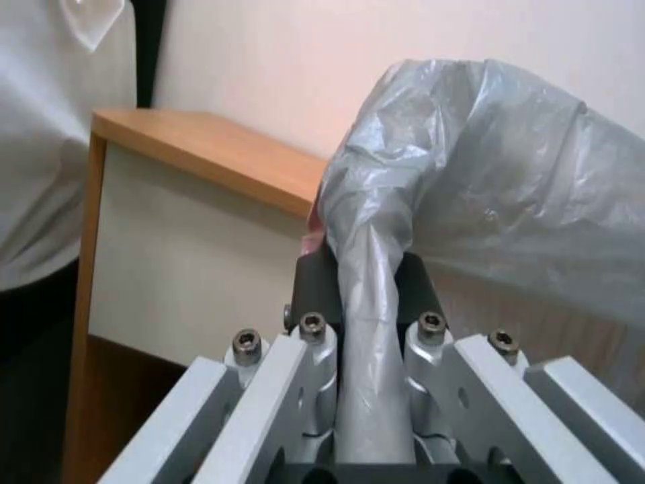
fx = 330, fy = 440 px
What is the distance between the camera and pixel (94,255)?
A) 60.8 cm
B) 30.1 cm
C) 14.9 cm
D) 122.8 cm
B
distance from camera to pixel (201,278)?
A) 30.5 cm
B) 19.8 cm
A
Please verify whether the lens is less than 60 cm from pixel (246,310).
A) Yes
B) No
A
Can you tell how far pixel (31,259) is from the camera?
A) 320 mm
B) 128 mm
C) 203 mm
A
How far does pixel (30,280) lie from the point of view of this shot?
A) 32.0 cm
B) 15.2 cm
A
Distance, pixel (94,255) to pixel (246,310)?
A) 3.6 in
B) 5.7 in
B
